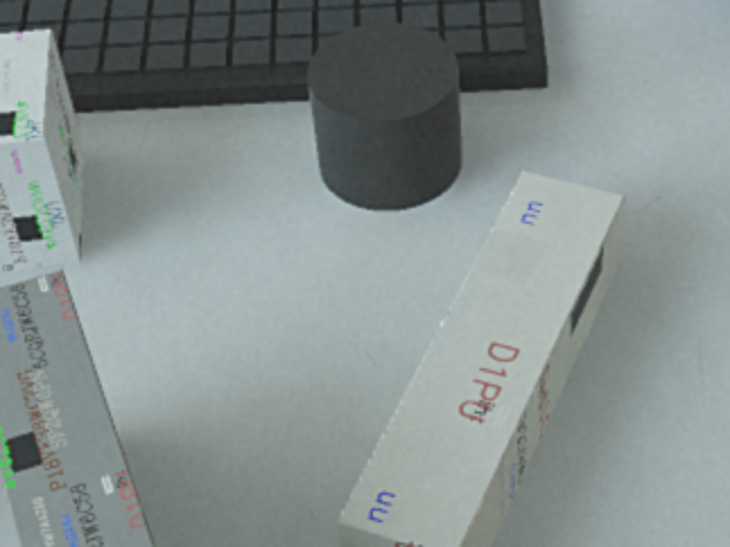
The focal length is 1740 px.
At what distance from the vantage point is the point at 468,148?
75.4 centimetres

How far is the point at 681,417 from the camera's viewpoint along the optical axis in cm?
64.4

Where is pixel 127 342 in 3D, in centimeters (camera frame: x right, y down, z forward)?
(-9.3, 2.7, 69.1)

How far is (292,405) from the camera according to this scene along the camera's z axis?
0.66 metres

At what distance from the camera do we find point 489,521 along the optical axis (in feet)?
1.96

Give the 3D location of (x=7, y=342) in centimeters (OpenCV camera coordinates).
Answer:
(-11.5, 2.2, 57.3)

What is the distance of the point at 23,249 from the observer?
0.71 metres

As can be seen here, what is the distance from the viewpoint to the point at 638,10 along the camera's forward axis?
0.81 metres

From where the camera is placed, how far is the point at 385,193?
723 mm

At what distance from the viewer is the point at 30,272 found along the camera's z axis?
2.367ft

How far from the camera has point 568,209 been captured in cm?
67.3
